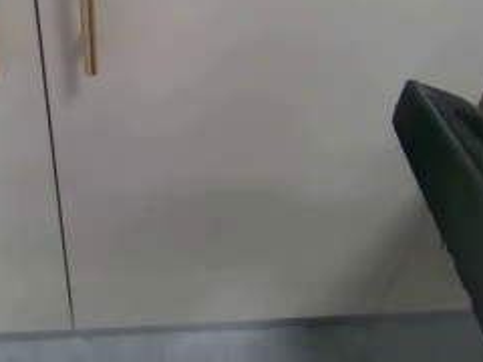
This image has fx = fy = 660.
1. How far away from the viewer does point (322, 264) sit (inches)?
32.0 in
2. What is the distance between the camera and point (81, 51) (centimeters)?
50.2 cm
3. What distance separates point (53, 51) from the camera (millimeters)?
494 mm
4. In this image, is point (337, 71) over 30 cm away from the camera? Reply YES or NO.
YES
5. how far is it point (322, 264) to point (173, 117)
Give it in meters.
0.318 m
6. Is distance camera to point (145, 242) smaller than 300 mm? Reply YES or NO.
NO
